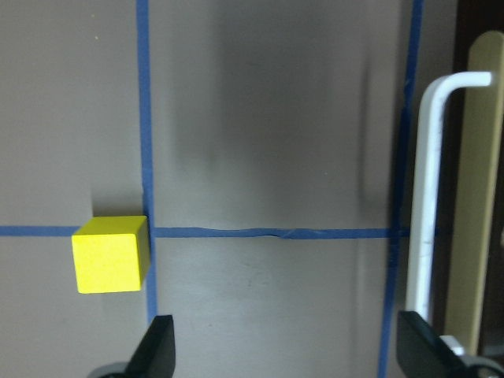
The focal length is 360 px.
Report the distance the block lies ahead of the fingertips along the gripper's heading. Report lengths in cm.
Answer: It's 13.8cm.
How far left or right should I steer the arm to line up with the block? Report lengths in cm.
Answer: 12.9cm left, approximately.
